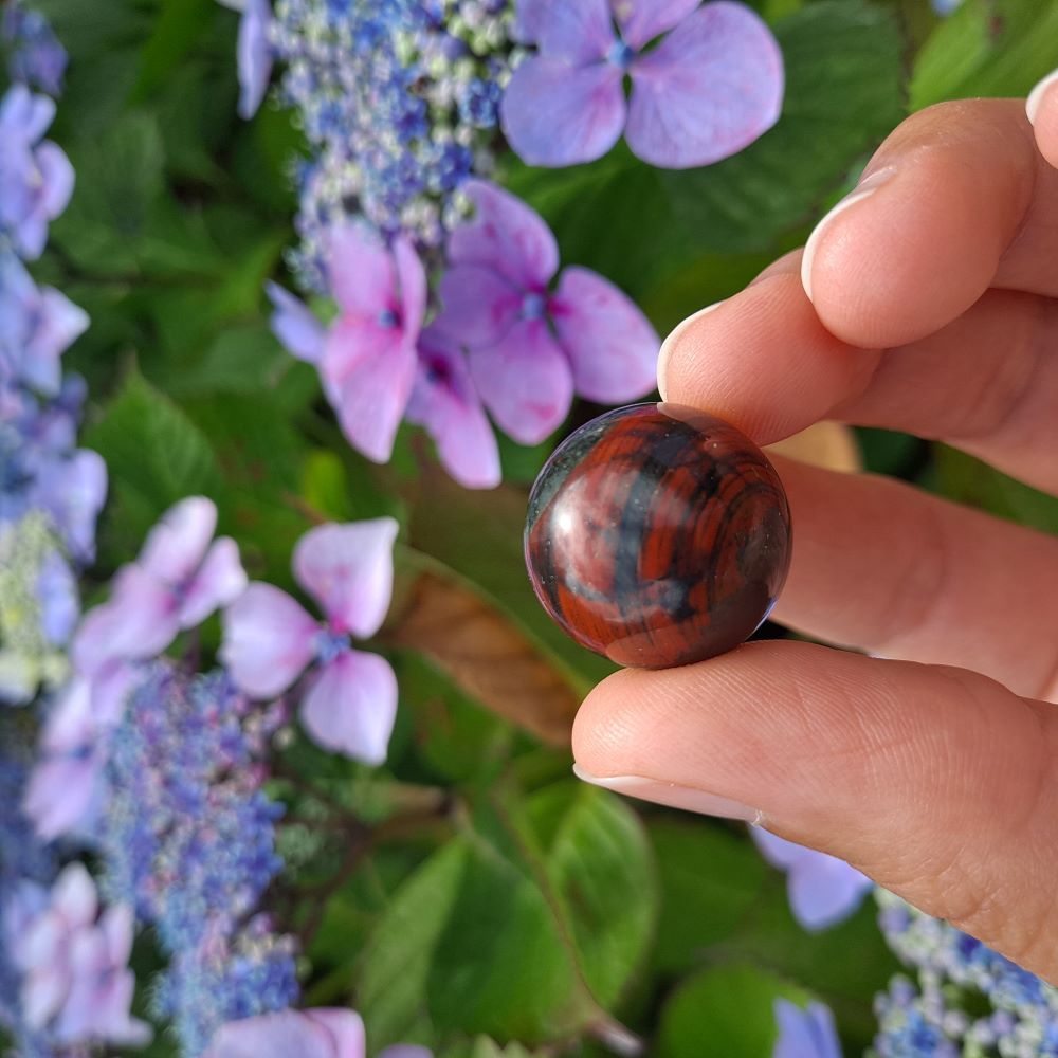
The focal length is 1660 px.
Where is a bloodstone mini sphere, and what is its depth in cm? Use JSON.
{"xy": [658, 535], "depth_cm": 14.0}
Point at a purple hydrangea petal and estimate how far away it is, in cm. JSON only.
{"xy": [454, 413], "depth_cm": 19.4}
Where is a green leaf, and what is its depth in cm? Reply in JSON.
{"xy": [515, 923], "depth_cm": 20.9}
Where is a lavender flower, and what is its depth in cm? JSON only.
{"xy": [536, 320], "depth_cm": 19.0}
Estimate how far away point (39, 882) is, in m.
0.276
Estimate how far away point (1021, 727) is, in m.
0.146
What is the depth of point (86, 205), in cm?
25.3
